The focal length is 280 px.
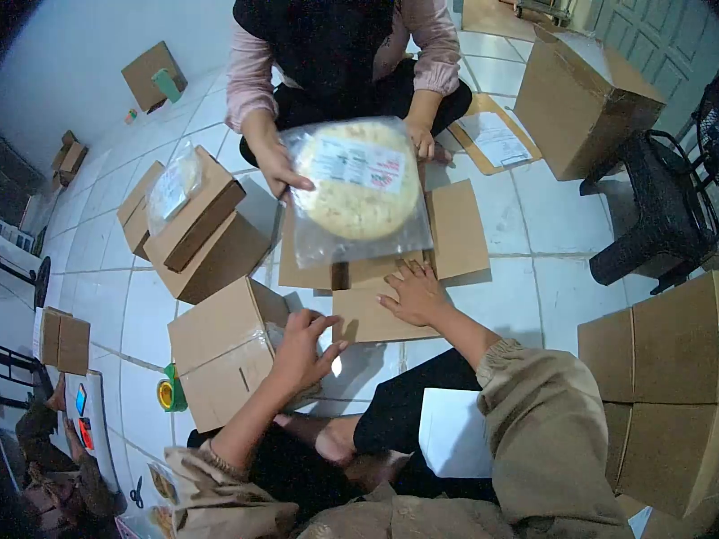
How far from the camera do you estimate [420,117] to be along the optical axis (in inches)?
19.59

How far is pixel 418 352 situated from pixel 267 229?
0.464 metres

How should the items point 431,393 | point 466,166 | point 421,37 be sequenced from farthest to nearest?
point 466,166
point 421,37
point 431,393

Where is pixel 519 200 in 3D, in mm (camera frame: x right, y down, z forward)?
(411, -180, 614)

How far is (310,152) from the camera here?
1.282 feet

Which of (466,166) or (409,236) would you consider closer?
(409,236)

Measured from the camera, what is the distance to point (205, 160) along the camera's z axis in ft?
1.625

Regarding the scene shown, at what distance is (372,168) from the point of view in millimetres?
409

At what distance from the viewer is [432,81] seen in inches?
17.94

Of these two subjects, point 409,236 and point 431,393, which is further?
point 409,236

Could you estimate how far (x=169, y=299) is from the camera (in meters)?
0.662

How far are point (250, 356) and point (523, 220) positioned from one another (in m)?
0.658

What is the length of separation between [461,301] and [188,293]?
57.2 cm

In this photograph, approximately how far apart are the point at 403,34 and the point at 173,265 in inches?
26.60

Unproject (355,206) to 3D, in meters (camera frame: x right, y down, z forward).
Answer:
(-0.006, -0.096, 0.416)

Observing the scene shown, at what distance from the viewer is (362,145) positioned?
40.2 centimetres

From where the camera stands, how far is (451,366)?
0.409 m

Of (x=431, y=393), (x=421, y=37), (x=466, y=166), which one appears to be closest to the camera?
(x=431, y=393)

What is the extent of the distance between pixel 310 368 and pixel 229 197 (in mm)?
361

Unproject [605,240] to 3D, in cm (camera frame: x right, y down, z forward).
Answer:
(65.3, -7.7, 51.9)

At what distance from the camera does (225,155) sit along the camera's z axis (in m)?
0.791

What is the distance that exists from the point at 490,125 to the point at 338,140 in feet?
1.864
